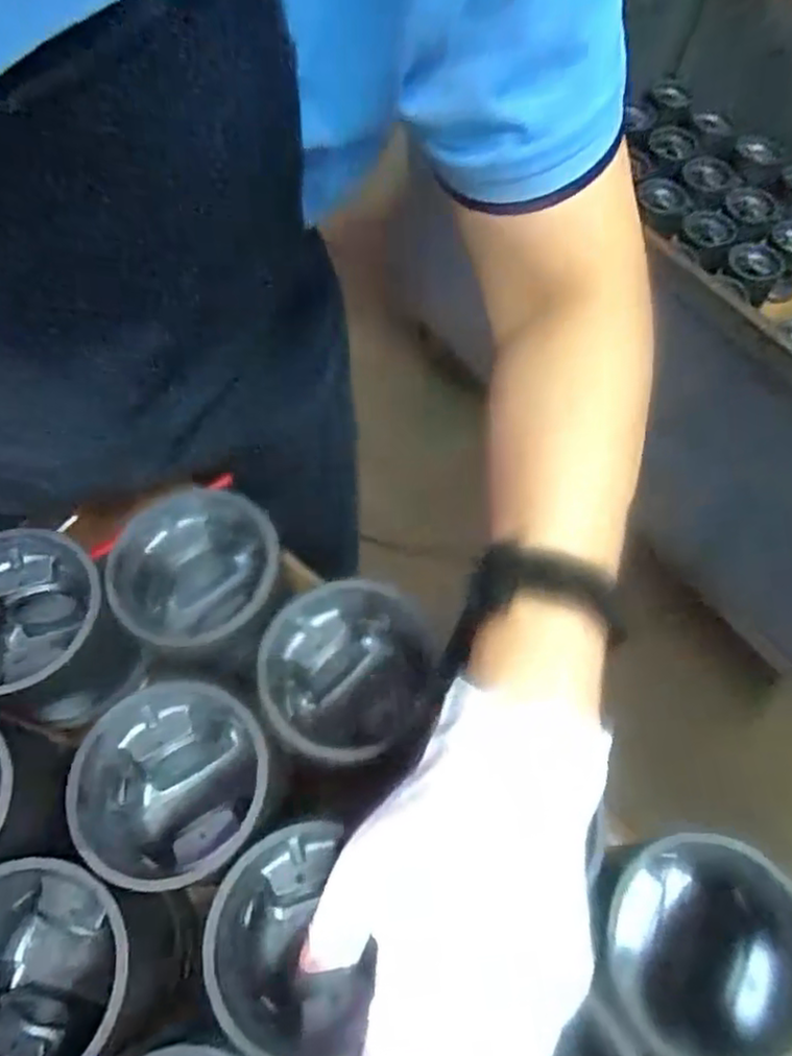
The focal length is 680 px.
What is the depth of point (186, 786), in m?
0.31
